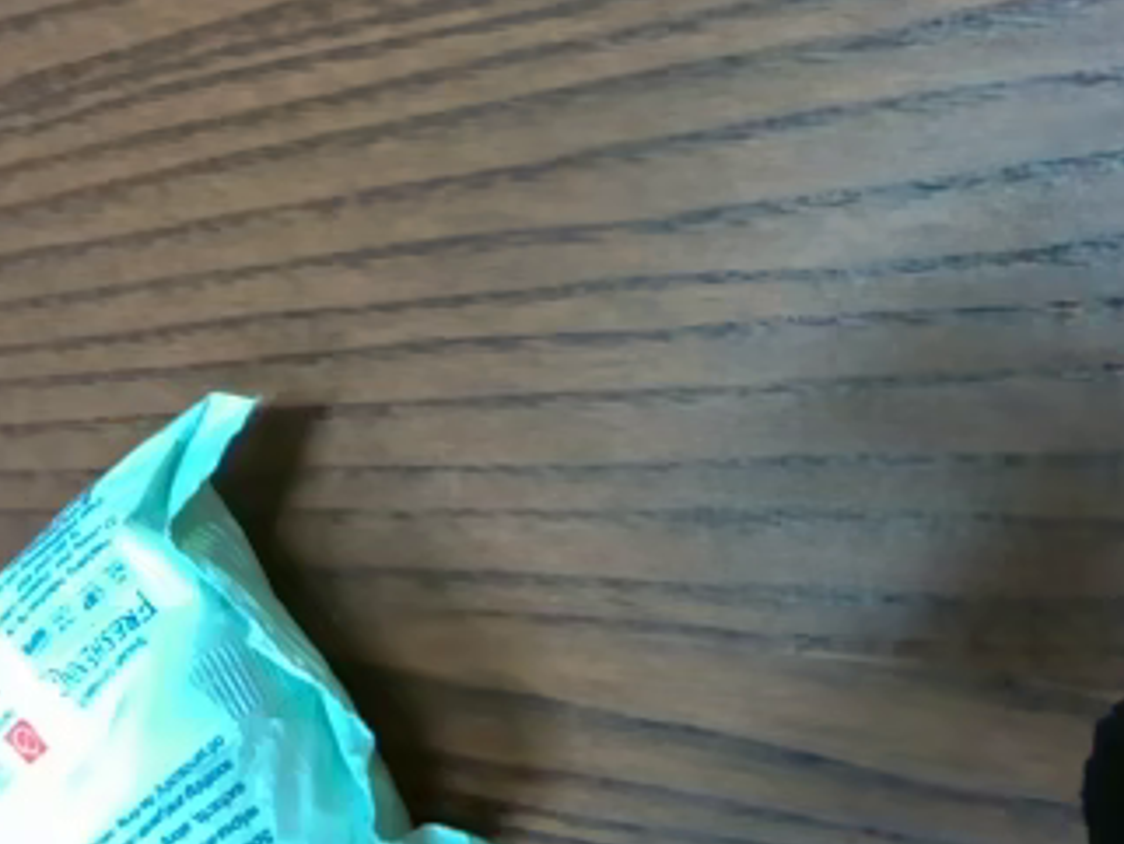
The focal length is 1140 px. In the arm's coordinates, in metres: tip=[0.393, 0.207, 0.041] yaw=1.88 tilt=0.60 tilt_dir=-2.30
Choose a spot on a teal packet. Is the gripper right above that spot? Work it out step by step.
Teal packet: at (180, 817)
Spot straight below the gripper: (675, 647)
Offset right in the picture ≈ -0.053 m
Offset up in the picture ≈ -0.019 m
Picture right, in the arm's axes = (cos(yaw), sin(yaw)) = (cos(1.88), sin(1.88)) = (-0.304, 0.953)
Picture up, in the arm's axes = (-sin(yaw), cos(yaw)) = (-0.953, -0.304)
Move = offset right · picture right + offset up · picture up = -0.053 · (-0.304, 0.953) + (-0.019) · (-0.953, -0.304) = (0.034, -0.045) m
Target = tip + move = (0.393, 0.207) + (0.034, -0.045) = (0.427, 0.162) m
Distance to move = √(0.034² + (-0.045)²) = 0.056 m
Lined up (within 0.02 m)? 0.056 ≥ 0.02, so no
